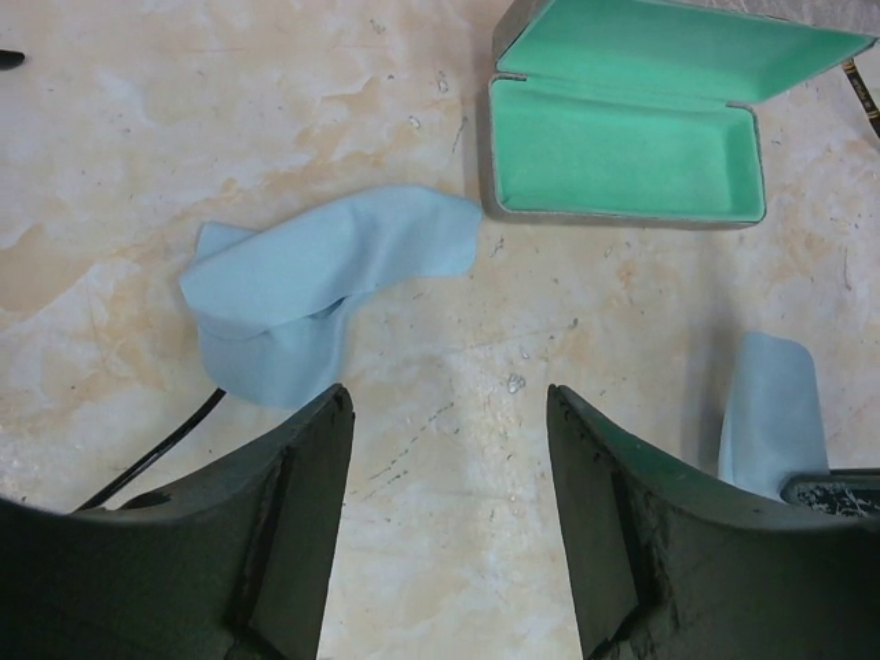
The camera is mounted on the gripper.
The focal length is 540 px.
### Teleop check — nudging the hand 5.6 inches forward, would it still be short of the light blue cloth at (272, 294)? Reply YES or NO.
NO

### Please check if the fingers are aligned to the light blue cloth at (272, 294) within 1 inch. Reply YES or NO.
NO

